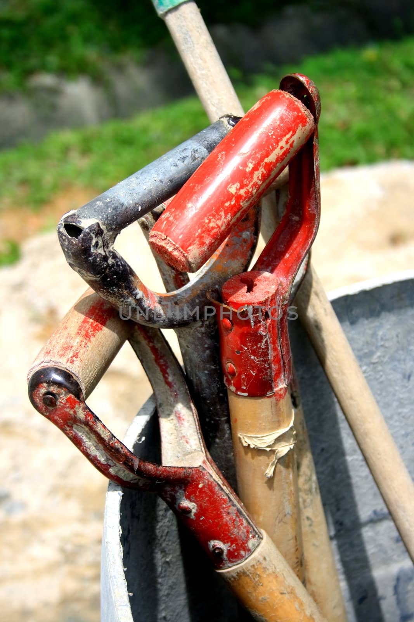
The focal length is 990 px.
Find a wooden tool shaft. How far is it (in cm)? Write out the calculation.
Position in the image: (259, 472)
Endpoints: (252, 398), (300, 579)
Size in pixels = √((300 - 252)² + (579 - 398)²) = 187 px
Actual size ≈ 11.0 cm
Distance = focal length × actual size / size in pixels = 990 × 11.0 / 187 = 58.2 cm
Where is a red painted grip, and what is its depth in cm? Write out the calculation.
Position in the image: (231, 180)
Endpoints: (164, 260), (298, 101)
Size in pixels = √((298 - 164)² + (260 - 101)²) = 208 px
Actual size ≈ 10.7 cm
Distance = focal length × actual size / size in pixels = 990 × 10.7 / 208 = 50.9 cm
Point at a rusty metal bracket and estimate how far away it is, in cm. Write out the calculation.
Position in the image: (273, 278)
Endpoints: (243, 395), (315, 86)
Size in pixels = √((315 - 243)² + (395 - 86)²) = 317 px
Actual size ≈ 17.6 cm
Distance = focal length × actual size / size in pixels = 990 × 17.6 / 317 = 55.0 cm
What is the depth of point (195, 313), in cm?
56.0
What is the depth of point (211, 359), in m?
0.583
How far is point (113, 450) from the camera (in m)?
0.528
